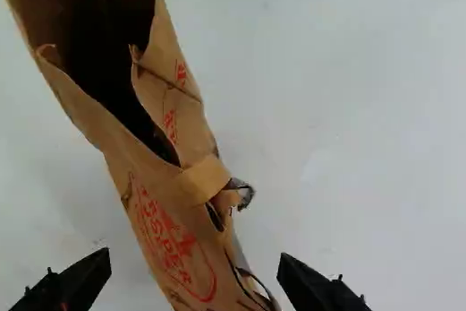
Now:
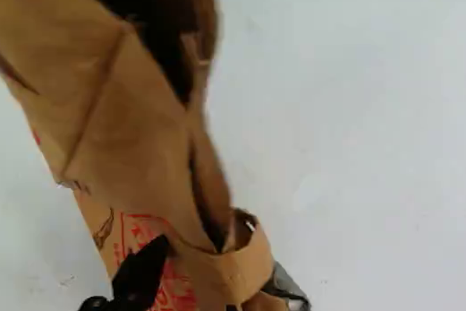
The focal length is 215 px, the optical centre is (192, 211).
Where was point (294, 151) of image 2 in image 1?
[303, 129]
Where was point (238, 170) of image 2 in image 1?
[250, 145]
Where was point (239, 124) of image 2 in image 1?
[252, 101]
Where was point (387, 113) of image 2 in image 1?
[395, 94]
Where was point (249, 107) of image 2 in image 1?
[262, 86]
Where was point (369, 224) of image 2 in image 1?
[371, 200]
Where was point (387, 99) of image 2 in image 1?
[395, 81]
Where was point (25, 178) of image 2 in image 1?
[63, 148]
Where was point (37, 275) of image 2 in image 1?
[72, 233]
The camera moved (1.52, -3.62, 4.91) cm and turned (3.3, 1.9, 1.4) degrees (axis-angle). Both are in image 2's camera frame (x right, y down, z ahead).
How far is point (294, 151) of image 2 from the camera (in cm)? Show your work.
In image 1: (303, 129)
Lens distortion: small
Corrected for the turn = (303, 129) rotated by (-3.3, -1.9, -1.4) degrees = (290, 142)
Parallax in y = 142 − 151 = -9 px, too small to triangulate
Estimated depth ≈ 42.4 cm
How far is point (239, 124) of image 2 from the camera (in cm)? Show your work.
In image 1: (252, 101)
Lens distortion: small
Corrected for the turn = (252, 101) rotated by (-3.3, -1.9, -1.4) degrees = (240, 116)
Parallax in y = 116 − 124 = -8 px, too small to triangulate
Estimated depth ≈ 39.8 cm
